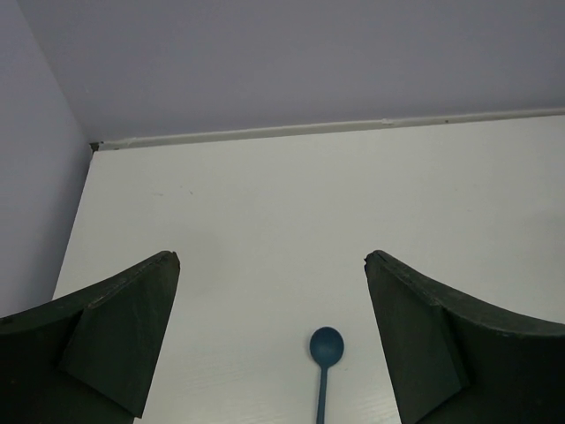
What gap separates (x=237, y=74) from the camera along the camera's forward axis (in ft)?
2.112

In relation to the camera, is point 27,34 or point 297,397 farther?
point 27,34

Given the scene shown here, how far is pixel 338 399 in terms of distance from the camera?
38.5 centimetres

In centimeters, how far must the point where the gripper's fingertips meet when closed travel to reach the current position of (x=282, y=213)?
41.5

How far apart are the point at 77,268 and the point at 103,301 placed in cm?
46.8

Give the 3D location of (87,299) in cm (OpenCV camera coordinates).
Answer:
(-5.2, 2.2, 9.0)

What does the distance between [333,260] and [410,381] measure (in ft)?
1.338

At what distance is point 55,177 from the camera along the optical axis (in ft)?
1.814

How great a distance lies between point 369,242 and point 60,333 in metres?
0.491

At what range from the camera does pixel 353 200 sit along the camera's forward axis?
0.587 meters

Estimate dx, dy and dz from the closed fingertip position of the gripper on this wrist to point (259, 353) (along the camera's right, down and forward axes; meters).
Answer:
(-0.024, 0.149, 0.266)

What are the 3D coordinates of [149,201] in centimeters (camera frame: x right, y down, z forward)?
(-22.4, -2.5, 57.1)

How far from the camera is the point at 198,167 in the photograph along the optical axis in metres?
0.631

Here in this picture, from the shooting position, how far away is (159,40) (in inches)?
22.63

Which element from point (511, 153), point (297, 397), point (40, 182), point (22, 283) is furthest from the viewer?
point (511, 153)

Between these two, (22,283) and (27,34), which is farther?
(27,34)

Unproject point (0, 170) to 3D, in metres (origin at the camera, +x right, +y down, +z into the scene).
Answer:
(-0.354, -0.058, 0.426)

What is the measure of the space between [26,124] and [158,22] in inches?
10.03

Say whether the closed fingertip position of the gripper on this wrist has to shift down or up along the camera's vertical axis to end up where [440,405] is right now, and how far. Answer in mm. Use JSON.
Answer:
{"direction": "down", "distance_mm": 29}

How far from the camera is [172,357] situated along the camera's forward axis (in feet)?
1.344

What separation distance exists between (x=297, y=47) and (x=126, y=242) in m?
0.444

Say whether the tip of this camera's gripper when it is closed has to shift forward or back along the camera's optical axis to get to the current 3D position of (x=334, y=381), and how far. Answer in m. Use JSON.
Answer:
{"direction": "forward", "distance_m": 0.248}

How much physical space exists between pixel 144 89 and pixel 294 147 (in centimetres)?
29.9

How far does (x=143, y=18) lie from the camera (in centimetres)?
54.7

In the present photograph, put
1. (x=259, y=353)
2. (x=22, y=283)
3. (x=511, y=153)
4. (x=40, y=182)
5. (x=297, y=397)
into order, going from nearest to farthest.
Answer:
(x=297, y=397)
(x=259, y=353)
(x=22, y=283)
(x=40, y=182)
(x=511, y=153)

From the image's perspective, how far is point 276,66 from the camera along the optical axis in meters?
0.643

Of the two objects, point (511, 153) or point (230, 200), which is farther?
point (511, 153)
